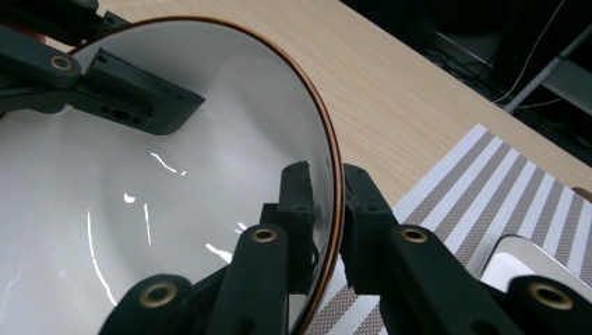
Q: Quick one: depth of the spot at pixel (316, 36) (millimetres)? Reply in plain English.
A: Measured from the camera, the spot at pixel (316, 36) is 421 mm away.
Q: Please tell me the depth of the spot at pixel (380, 173) as seen from the camera. Give it in millimetres. Reply in plain English.
A: Relative to the camera, the spot at pixel (380, 173) sits at a depth of 280 mm.
Q: how far away is the spot at pixel (140, 46) from the camera in this shot
Give it in millimetres. Reply in plain English.
A: As far as I can tell, the spot at pixel (140, 46) is 92 mm from the camera.
Q: What depth would a depth sensor at the camera report for the spot at pixel (444, 148) (millimetres)? Reply in plain English.
A: The estimated depth of the spot at pixel (444, 148) from the camera is 332 mm.
Q: Where along the depth axis is the spot at pixel (232, 208), counting from the camera (millimetres)? Reply in plain English.
A: Seen from the camera, the spot at pixel (232, 208) lies at a depth of 142 mm.
Q: What distance separates the spot at pixel (487, 159) from the camera (millimetres)? Reply in plain English.
A: As far as I can tell, the spot at pixel (487, 159) is 340 mm from the camera.
Q: Tell me the distance from the camera to the spot at pixel (95, 83). Give it in millimetres. Reply in plain English.
A: The depth of the spot at pixel (95, 83) is 84 mm.
